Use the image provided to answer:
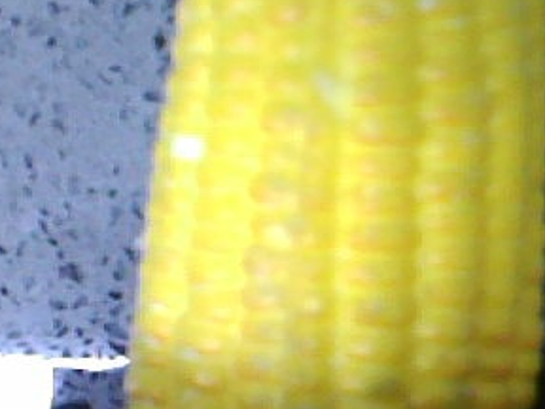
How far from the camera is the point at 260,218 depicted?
94mm

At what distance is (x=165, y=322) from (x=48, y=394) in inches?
2.34

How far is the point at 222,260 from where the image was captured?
0.311ft

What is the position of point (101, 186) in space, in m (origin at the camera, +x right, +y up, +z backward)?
(-0.027, 0.003, -0.146)

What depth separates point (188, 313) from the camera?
95mm

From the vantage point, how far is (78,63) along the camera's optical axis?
146mm

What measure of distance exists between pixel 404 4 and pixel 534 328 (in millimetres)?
38

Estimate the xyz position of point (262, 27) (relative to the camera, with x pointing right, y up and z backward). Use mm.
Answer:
(-1, 19, -101)

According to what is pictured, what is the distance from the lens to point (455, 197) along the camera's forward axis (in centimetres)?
9.5

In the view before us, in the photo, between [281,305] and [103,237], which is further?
[103,237]

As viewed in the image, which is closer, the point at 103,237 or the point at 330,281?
the point at 330,281

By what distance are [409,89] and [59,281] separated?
0.241ft

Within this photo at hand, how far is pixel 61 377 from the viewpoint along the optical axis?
0.485 ft

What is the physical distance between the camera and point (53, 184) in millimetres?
147

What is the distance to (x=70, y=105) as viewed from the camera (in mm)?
146

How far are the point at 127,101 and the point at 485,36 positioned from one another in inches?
2.53

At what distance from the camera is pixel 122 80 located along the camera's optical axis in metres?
0.146

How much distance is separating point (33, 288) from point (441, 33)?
0.080 m

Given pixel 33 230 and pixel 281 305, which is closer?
pixel 281 305

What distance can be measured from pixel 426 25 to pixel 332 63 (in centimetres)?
1.1

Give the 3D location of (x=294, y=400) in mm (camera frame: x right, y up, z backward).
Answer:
(2, -19, -90)
